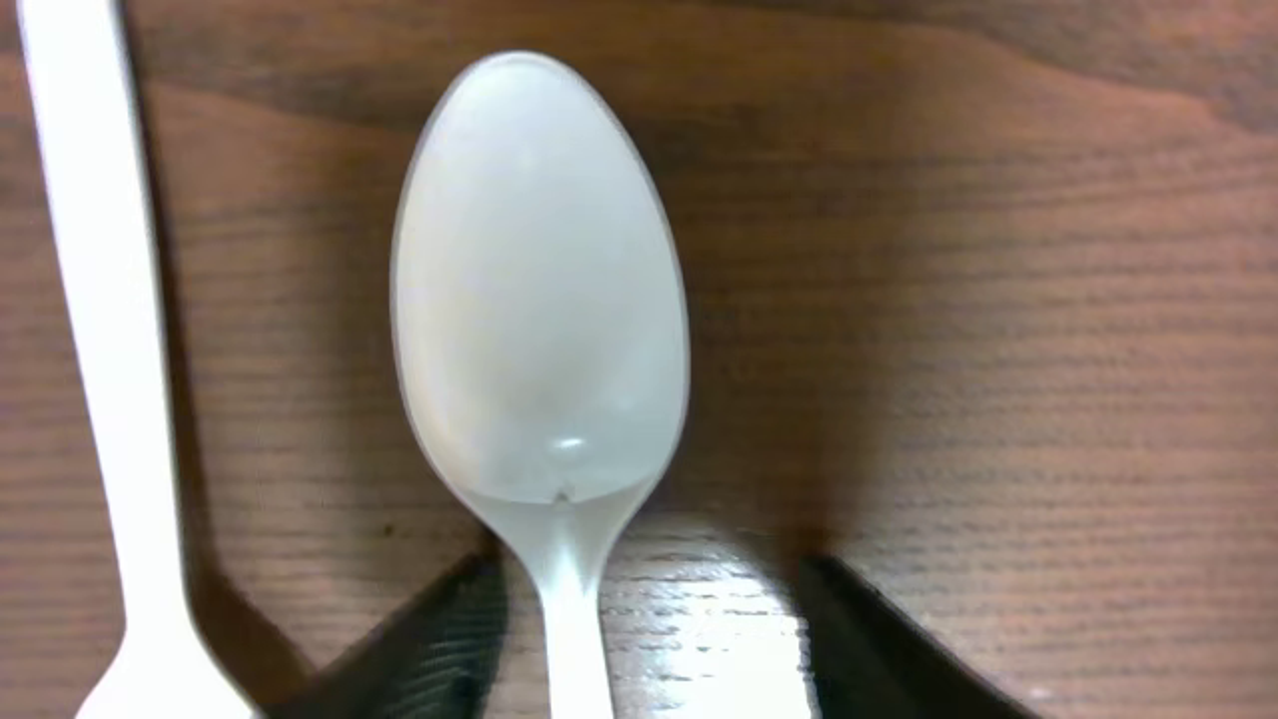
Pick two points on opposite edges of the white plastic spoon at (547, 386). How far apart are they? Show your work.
True span ~ 3.8 cm
Endpoints: (405, 402), (687, 371)
Apparent span = sqrt((687 - 405)**2 + (402 - 371)**2) = 284 px
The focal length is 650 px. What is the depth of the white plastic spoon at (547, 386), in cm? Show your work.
Distance from the camera = focal length * true span / apparent span = 650 * 3.8 / 284 = 8.7 cm
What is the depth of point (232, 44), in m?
0.078
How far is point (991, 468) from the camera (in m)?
0.091
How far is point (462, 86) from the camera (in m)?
0.078
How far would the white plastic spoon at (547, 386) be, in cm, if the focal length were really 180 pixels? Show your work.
Distance from the camera = focal length * true span / apparent span = 180 * 3.8 / 284 = 2.4 cm
